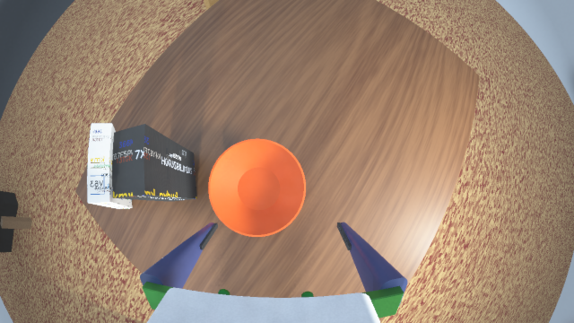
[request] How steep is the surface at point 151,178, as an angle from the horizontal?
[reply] Approximately 90°
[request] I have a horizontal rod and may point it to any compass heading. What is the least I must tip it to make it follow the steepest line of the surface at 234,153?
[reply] Approximately 50°
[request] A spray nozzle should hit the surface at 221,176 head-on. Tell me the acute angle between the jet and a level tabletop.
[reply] Approximately 44°
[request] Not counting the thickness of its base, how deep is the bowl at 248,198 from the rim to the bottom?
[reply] Approximately 3.2 cm
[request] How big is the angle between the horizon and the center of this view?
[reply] Approximately 79°
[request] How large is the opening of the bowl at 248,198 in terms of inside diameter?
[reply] Approximately 12.4 cm
